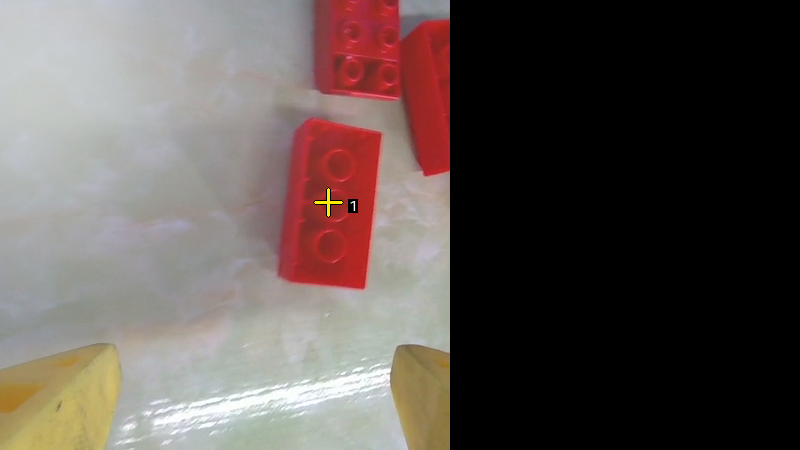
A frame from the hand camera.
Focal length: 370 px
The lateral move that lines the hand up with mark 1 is 3 cm to the right.
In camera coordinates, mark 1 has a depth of 15 cm.
